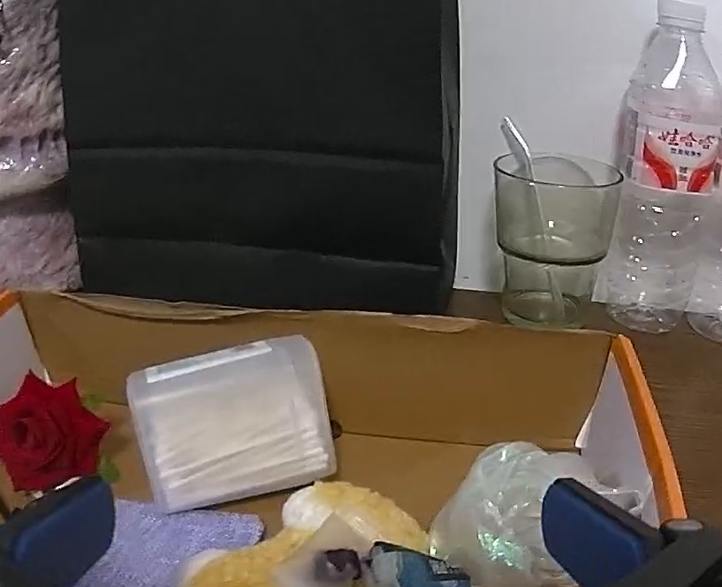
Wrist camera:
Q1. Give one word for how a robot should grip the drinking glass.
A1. Gently

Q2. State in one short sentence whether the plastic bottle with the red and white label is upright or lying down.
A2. The bottle is standing upright.

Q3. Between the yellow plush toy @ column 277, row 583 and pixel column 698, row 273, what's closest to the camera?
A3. the yellow plush toy @ column 277, row 583

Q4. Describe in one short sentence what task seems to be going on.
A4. A two-jawed gripper seems to be picking up or placing items in an open cardboard box.

